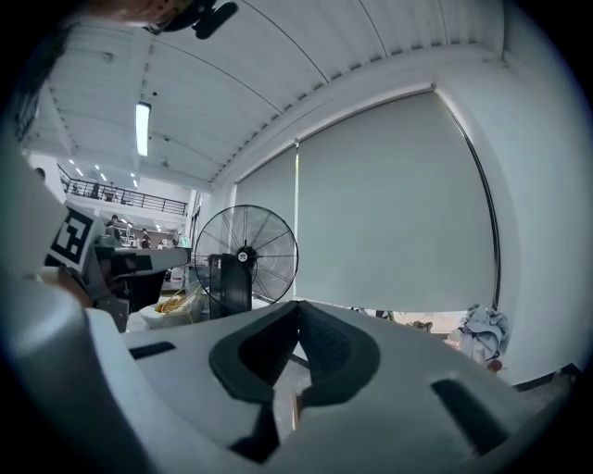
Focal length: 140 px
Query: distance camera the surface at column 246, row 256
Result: Depth: 39.7 inches.
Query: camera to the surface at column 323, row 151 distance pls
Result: Depth: 56.7 inches.
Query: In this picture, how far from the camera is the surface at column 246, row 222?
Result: 40.9 inches, roughly.
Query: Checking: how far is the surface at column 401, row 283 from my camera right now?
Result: About 33.6 inches from the camera.
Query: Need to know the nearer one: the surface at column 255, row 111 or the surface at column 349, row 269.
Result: The surface at column 349, row 269 sits closer.
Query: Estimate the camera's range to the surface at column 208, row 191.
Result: The surface at column 208, row 191 sits about 135.2 inches away.
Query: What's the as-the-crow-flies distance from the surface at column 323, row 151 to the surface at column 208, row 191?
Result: They're about 134.8 inches apart.
